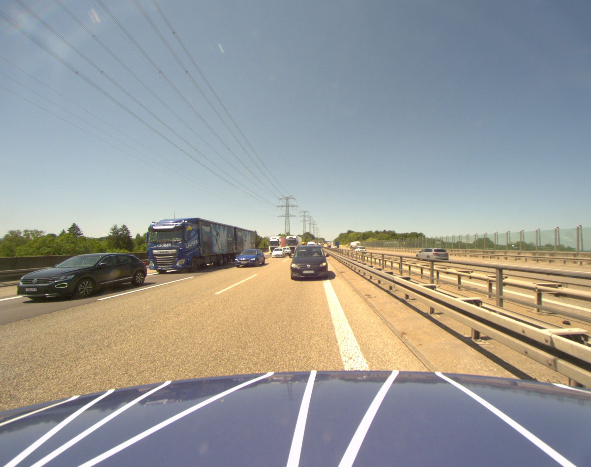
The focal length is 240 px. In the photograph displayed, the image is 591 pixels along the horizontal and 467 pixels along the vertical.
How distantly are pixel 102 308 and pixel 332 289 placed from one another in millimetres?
7333

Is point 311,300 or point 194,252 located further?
point 194,252

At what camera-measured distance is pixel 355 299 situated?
23.7ft

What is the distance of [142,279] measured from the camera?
11.7 metres

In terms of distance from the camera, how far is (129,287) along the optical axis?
469 inches

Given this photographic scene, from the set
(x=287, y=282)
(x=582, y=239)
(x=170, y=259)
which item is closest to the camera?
(x=287, y=282)

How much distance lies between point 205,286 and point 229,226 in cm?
1434

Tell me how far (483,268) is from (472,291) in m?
12.8

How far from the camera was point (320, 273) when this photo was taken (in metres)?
10.8

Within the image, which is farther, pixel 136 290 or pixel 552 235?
pixel 552 235

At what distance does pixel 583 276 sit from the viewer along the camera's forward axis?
41.1 ft

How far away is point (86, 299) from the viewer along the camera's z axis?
8.96 m

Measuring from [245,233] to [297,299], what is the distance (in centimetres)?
2361

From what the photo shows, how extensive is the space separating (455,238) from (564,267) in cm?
2219

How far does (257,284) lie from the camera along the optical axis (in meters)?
11.2

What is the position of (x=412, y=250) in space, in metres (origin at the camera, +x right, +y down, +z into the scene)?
(27.56, 3.95, 54.89)

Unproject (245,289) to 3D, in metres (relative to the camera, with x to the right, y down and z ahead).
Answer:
(-2.04, 2.34, 10.16)

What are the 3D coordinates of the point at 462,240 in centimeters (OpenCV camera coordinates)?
(2744, 119, 3773)

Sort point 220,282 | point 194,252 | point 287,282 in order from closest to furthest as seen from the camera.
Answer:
point 287,282 < point 220,282 < point 194,252

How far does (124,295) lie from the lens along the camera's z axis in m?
9.67

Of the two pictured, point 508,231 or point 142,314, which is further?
point 508,231

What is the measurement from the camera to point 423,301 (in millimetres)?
4014

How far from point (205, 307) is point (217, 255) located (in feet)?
49.3
